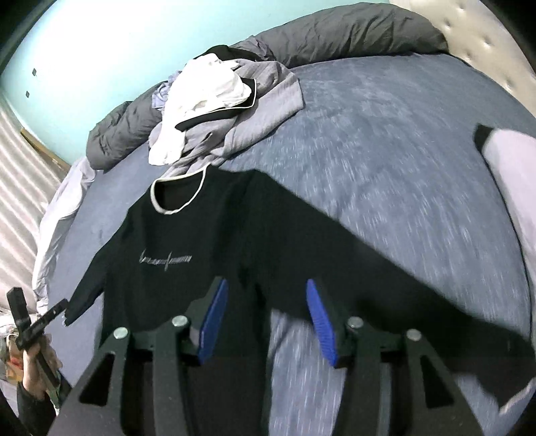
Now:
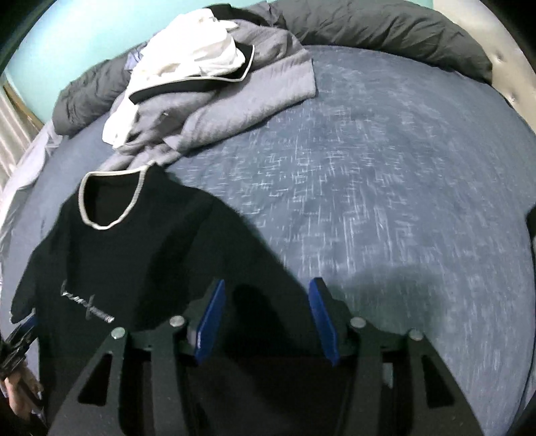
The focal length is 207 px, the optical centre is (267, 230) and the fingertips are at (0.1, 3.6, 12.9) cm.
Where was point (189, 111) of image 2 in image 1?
[225, 131]
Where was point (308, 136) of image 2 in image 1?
[301, 133]
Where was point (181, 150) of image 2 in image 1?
[225, 155]
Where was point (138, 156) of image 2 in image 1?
[192, 165]
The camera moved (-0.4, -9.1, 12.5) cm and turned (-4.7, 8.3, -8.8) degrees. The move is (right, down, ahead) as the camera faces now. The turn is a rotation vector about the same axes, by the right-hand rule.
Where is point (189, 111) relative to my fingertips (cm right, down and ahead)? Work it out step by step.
In image 1: (225, 131)
Lens distortion: too large to triangulate
Depth ~ 22.9 cm
Right of the camera ~ -10.4 cm
Down from the camera ~ -15.9 cm
Offset = (right, down, depth) - fingertips = (-10.4, -15.9, 22.9) - (0.1, 3.6, 12.9) = (-10.5, -19.5, 10.0) cm
Between the fingers? no
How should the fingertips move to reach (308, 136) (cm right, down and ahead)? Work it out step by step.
In image 1: (301, 133)
Lens distortion: too large to triangulate
Depth ~ 21.1 cm
Right of the camera ~ 4.6 cm
Down from the camera ~ -10.5 cm
Offset = (right, down, depth) - fingertips = (4.6, -10.5, 21.1) - (0.1, 3.6, 12.9) = (4.5, -14.1, 8.2) cm
Between the fingers? no
